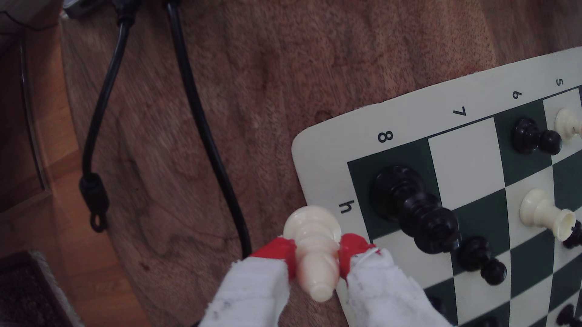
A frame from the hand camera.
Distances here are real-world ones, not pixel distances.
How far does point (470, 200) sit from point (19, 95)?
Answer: 1186 mm.
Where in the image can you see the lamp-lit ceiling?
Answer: No lamp-lit ceiling in this image.
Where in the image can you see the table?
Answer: (283, 63)
